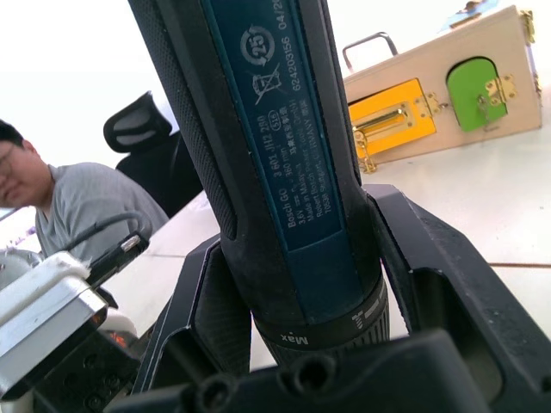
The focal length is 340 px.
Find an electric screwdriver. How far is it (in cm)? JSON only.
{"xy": [274, 158], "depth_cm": 6.0}
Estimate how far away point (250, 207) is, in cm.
6.3
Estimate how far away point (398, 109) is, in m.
0.36
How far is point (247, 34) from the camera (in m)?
0.06
